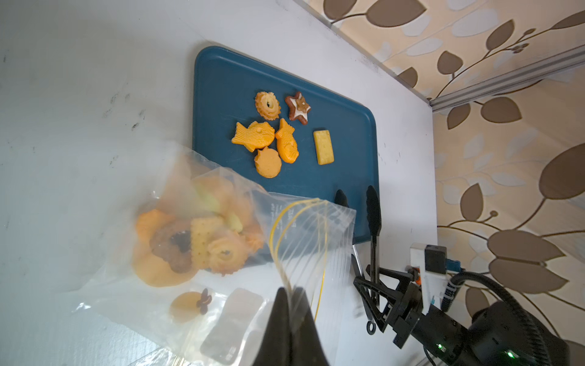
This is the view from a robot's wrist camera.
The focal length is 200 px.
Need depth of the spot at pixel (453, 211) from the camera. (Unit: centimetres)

Roughly 66.1 centimetres.

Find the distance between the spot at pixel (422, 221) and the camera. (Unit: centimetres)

Roughly 58.4 centimetres.

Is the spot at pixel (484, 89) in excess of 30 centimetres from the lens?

Yep.

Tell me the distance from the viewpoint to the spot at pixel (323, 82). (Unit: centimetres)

Roughly 38.8 centimetres.

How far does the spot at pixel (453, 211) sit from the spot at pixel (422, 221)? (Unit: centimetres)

Roughly 17.0 centimetres.

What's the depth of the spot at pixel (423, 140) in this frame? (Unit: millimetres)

Roughly 632 millimetres.

